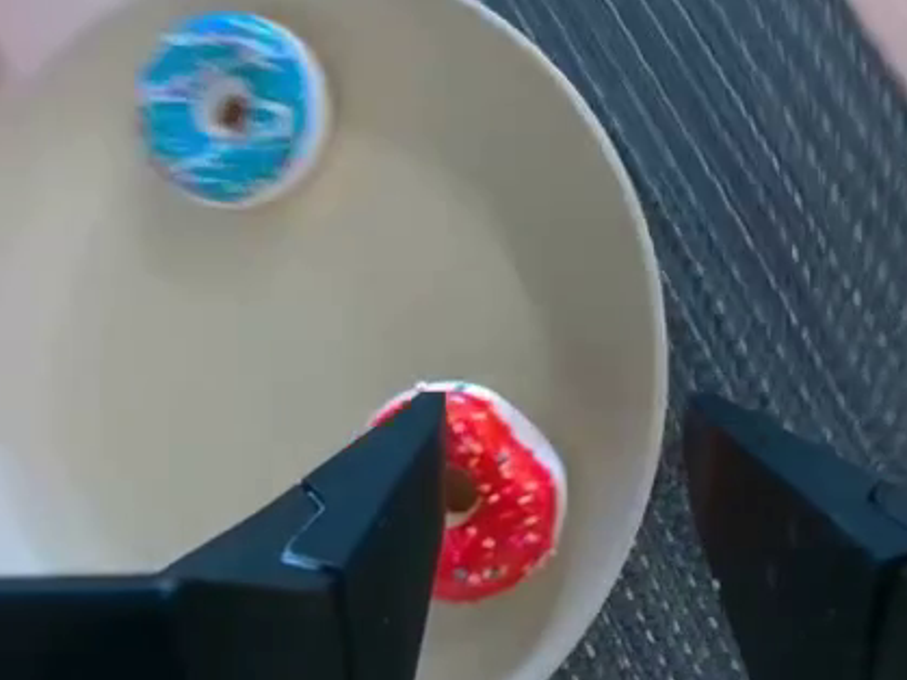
A curtain drawn across the picture starting from the left side would cover which first, the red sprinkled donut at <479, 507> or the blue donut at <230, 107>? Answer: the blue donut
Which way does the blue donut at <230, 107> slide in the picture if it's pulled away from the red sprinkled donut at <479, 507>, right or left? Answer: left
Going from the top of the image toward the bottom, which do you get to later: the blue donut at <230, 107> or the red sprinkled donut at <479, 507>? Answer: the red sprinkled donut
If you slide a sheet of paper down over the printed photo from its top edge, which of the red sprinkled donut at <479, 507> or the blue donut at <230, 107> gets hidden first? Answer: the blue donut
